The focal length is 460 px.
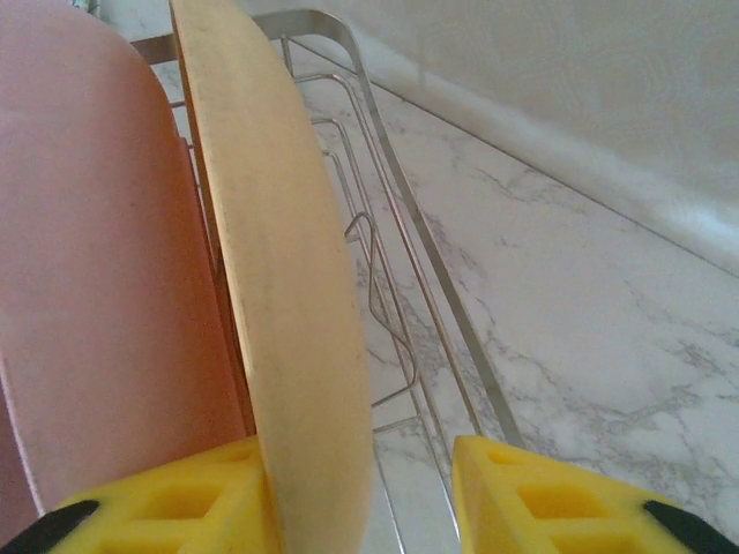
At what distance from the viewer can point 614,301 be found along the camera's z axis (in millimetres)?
288

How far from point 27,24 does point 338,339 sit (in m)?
0.085

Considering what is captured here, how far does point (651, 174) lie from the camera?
0.887ft

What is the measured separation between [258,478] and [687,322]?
12.03 inches

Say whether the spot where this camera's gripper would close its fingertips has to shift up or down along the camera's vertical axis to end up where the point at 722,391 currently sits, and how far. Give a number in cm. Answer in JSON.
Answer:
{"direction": "down", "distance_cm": 3.1}

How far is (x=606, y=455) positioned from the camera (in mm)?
255

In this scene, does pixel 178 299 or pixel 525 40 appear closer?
pixel 178 299

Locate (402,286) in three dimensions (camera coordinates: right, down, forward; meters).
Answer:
(0.021, 0.004, 0.286)

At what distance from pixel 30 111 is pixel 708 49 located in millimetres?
254

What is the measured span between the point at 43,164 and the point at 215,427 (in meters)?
0.054

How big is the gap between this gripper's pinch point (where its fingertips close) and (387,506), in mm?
170

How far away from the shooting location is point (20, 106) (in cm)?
7.5

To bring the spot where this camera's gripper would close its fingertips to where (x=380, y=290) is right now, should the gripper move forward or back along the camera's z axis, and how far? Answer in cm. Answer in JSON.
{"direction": "forward", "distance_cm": 19.1}

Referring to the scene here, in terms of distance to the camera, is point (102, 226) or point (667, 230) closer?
point (102, 226)

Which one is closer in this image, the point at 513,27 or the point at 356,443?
the point at 356,443

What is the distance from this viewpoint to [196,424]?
0.082m

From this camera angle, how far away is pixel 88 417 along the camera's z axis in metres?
0.069

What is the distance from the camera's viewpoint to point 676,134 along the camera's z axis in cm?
24.1

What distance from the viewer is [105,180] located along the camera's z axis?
0.079m

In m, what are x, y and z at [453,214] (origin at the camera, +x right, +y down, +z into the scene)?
(0.056, -0.045, 0.305)

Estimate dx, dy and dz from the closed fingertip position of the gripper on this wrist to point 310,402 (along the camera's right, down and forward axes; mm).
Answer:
(-11, -16, -16)

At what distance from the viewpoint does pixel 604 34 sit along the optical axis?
21.9 cm

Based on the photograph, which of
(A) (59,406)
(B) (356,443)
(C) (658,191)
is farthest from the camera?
(C) (658,191)

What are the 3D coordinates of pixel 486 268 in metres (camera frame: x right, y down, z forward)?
(0.075, -0.008, 0.292)

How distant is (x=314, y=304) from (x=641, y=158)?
0.861 ft

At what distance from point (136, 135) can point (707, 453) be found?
0.319 metres

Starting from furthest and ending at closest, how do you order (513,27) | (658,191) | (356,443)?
1. (658,191)
2. (513,27)
3. (356,443)
